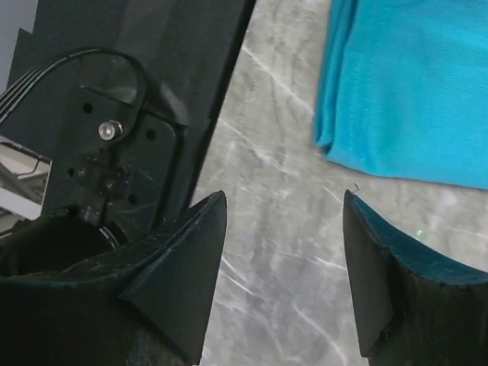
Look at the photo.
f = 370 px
(1) From the wrist camera, does the fabric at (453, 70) show up left or right of the gripper?
(A) left (B) right
Solution: (B)
